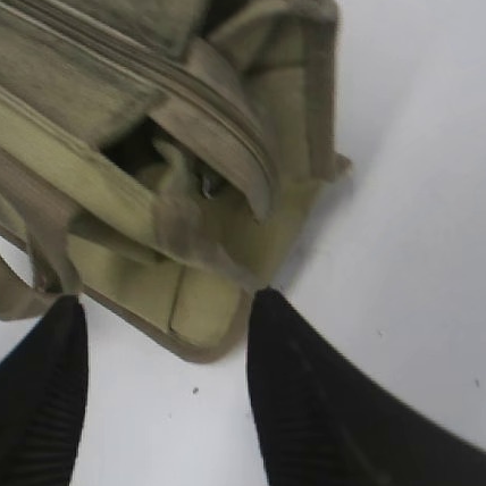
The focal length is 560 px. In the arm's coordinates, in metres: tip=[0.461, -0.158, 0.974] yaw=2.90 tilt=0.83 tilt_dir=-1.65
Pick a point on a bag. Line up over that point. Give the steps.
Bag: at (132, 124)
Going straight down, the gripper lands at: (226, 406)
Error right in the picture ≈ -0.012 m
Error up in the picture ≈ 0.064 m
Picture right, in the arm's axes = (cos(yaw), sin(yaw)) = (cos(2.90), sin(2.90)) = (-0.971, 0.239)
Picture up, in the arm's axes = (-sin(yaw), cos(yaw)) = (-0.239, -0.971)
Move = error right × picture right + error up × picture up = -0.012 × (-0.971, 0.239) + 0.064 × (-0.239, -0.971) = (-0.004, -0.065) m
Target = tip + move = (0.461, -0.158) + (-0.004, -0.065) = (0.457, -0.223) m
Distance to move = √((-0.004)² + (-0.065)²) = 0.065 m
Lined up before moving (within 0.02 m)? 0.065 ≥ 0.02, so no
